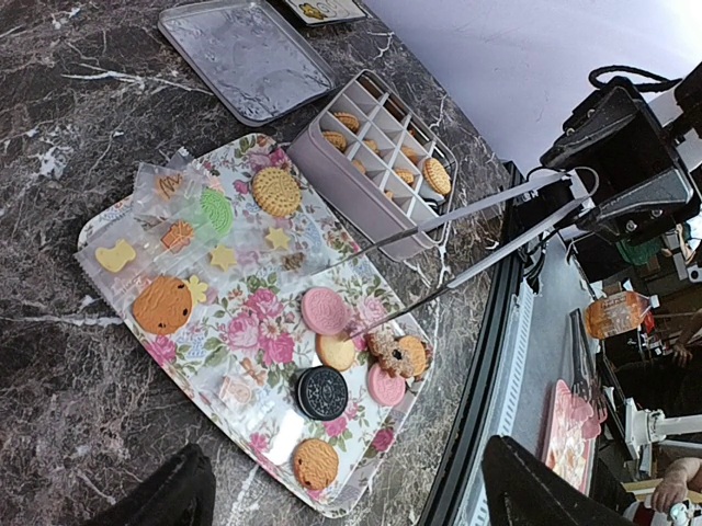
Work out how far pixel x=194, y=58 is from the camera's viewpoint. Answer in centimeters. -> 33.5
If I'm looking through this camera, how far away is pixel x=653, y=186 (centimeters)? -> 15.1
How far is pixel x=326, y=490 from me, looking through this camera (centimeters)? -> 27.0
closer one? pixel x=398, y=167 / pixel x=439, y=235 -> pixel x=398, y=167
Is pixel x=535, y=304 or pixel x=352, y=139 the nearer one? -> pixel x=352, y=139
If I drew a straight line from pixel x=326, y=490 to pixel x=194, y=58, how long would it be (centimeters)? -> 43.0
